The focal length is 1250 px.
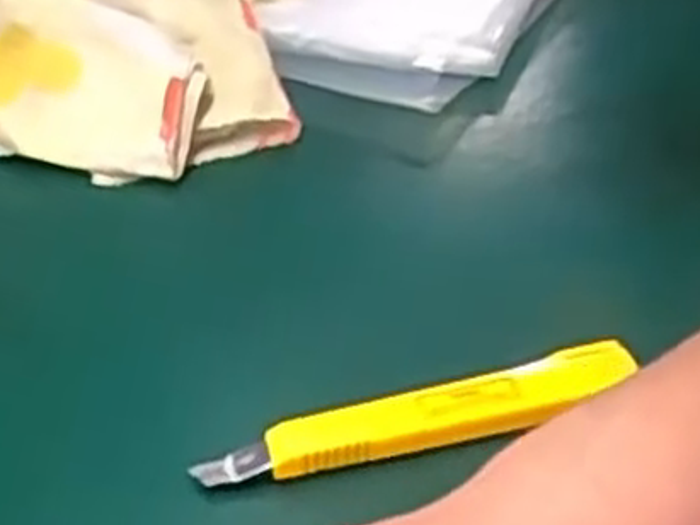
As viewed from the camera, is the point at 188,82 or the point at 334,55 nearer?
the point at 188,82

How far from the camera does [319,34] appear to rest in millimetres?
564

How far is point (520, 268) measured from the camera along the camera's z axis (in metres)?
0.51

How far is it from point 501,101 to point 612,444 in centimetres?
28.5

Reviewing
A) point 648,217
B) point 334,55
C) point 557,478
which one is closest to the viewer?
point 557,478

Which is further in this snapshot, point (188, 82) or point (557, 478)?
point (188, 82)

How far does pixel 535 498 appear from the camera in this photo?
0.25 m

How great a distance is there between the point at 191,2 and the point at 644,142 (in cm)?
19.8

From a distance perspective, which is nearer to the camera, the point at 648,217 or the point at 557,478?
the point at 557,478

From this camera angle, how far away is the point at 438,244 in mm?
513

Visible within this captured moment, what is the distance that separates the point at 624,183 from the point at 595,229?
22 mm

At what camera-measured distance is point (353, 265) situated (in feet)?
1.71

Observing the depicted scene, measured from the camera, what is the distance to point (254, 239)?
1.674ft

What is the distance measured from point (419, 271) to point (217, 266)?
8.5cm

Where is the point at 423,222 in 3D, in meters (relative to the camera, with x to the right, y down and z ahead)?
(0.030, -0.017, 0.508)

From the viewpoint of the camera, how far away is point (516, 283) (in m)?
0.52

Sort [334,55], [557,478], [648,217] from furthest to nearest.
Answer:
[334,55]
[648,217]
[557,478]

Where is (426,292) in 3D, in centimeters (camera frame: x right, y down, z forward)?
(3.2, 1.2, 52.5)

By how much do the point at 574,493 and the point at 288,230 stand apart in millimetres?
273

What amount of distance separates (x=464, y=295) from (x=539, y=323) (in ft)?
0.11

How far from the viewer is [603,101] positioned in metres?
0.53

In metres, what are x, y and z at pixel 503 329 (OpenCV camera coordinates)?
(0.064, 0.027, 0.528)

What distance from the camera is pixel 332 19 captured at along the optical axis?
56.6 centimetres
